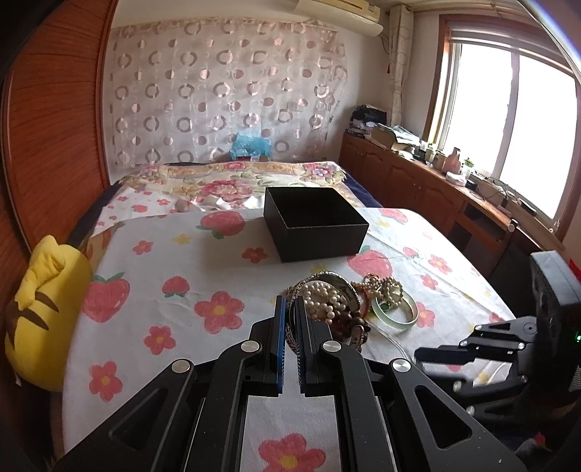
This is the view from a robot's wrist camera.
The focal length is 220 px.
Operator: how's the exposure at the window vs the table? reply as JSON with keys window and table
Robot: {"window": "overexposed", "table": "well lit"}
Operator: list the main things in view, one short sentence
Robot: There's a black open box, beaded jewelry, a floral tablecloth, a yellow plush-looking item, a patterned curtain, a wooden counter, a window and black gripper parts.
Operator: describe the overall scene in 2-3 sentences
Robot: A room with a table covered in a white cloth printed with red flowers and strawberries, holding an open black box and a pile of beaded jewelry and rings. Black gripper parts reach in from the bottom and the right. Behind are a patterned curtain, a wooden counter with clutter along the right side, and a bright window.
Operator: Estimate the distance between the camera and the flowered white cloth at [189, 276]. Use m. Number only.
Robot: 0.259
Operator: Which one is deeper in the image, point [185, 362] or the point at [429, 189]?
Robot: point at [429, 189]
